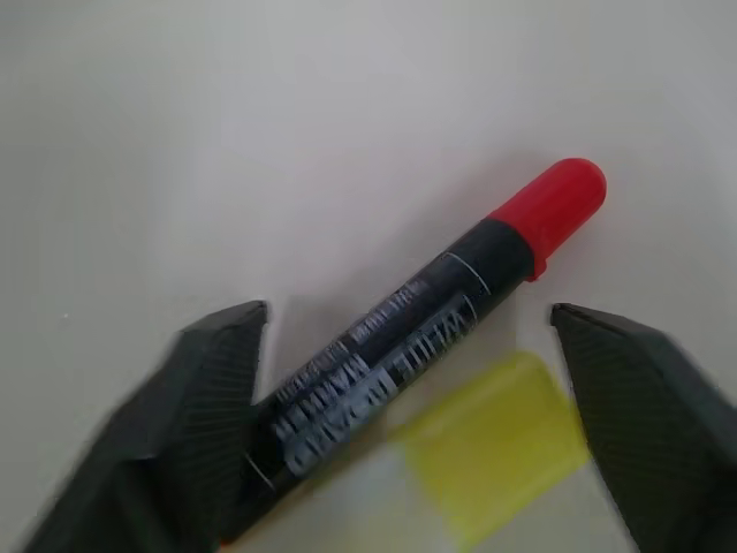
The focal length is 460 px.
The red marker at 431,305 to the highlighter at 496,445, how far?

3.5 centimetres.

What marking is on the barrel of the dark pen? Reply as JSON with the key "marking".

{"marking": "white printed lettering"}

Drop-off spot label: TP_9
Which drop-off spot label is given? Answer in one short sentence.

The drop-off spot label is TP_9.

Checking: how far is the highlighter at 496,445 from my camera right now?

10.2 centimetres.

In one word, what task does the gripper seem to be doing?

Grasping

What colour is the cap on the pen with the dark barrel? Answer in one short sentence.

The cap is red.

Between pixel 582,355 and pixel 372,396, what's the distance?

4.2 centimetres.

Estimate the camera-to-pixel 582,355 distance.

8.6 centimetres.

